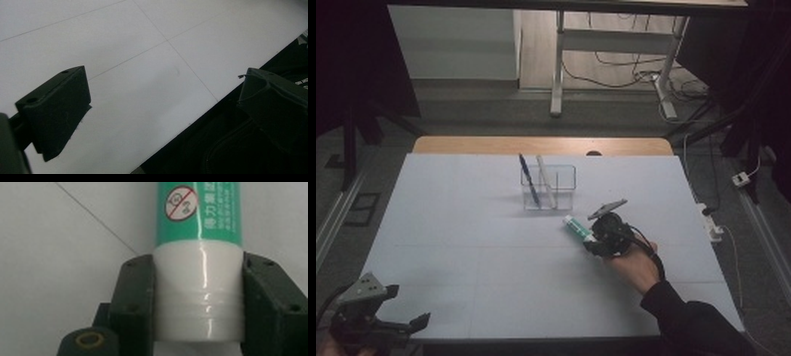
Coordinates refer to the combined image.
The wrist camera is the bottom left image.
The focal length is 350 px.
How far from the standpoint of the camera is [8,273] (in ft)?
0.42

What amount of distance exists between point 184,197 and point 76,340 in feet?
0.15

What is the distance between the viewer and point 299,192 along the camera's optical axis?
0.13m

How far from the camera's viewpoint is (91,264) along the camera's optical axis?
128mm

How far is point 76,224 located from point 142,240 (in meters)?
0.03

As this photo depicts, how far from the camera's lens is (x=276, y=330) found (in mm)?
72

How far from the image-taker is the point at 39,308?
0.12m

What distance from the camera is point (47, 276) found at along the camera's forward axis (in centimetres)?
12.7

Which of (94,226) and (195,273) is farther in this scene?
(94,226)

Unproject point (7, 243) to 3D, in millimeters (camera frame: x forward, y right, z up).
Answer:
(131, -54, 9)

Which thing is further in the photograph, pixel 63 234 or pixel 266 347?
pixel 63 234

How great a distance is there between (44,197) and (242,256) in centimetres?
8.2

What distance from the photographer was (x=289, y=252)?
125 mm

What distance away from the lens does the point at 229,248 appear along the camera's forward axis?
90 millimetres

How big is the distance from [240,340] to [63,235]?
0.250 feet

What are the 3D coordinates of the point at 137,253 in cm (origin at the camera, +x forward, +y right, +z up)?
(12.8, -0.6, 0.6)
